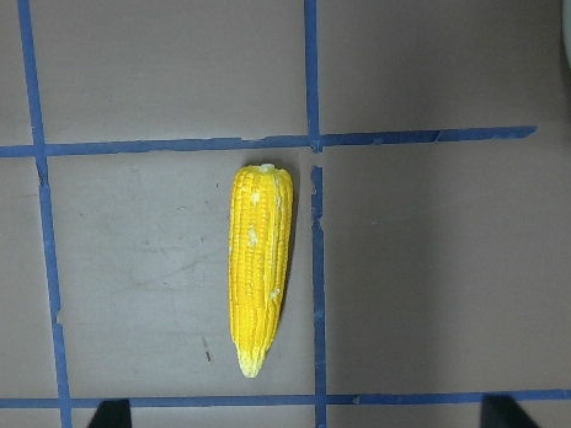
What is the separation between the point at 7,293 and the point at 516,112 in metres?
0.467

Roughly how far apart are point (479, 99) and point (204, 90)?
0.227 metres

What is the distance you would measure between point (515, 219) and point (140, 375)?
35.8 cm

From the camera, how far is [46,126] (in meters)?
0.477

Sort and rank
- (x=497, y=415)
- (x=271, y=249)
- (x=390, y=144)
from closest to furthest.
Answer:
(x=497, y=415), (x=271, y=249), (x=390, y=144)

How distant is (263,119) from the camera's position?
0.479m

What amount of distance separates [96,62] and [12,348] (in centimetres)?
27.1

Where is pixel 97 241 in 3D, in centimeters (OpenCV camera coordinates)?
(-16.5, 2.4, 49.6)

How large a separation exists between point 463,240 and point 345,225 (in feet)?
0.334

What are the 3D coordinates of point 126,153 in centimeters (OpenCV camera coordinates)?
(-13.7, -5.2, 48.3)

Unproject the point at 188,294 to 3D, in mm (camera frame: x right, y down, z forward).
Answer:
(-86, 72, 506)

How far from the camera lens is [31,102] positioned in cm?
47.3

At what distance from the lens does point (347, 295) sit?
0.508 metres

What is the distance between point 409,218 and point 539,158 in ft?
0.386

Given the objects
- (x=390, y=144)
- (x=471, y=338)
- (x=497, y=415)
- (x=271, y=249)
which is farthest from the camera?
(x=471, y=338)

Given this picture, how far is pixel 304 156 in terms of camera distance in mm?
485

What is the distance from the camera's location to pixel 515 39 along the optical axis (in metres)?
0.470

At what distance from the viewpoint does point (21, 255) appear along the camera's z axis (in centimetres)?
49.7

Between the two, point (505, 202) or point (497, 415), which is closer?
point (497, 415)

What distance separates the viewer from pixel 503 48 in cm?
47.1

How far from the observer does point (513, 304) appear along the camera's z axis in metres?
0.510

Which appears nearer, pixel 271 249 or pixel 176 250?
pixel 271 249

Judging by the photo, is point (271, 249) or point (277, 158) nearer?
point (271, 249)
